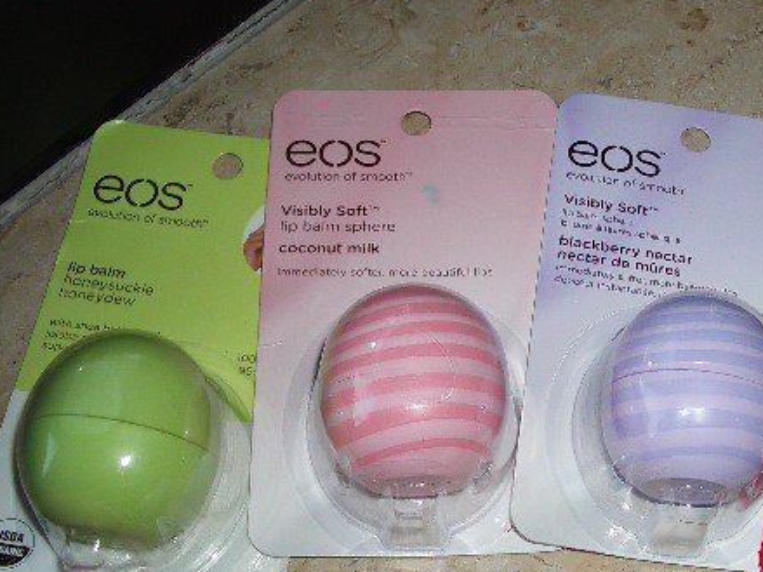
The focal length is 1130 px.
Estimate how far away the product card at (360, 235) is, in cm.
25.3
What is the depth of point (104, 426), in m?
0.219
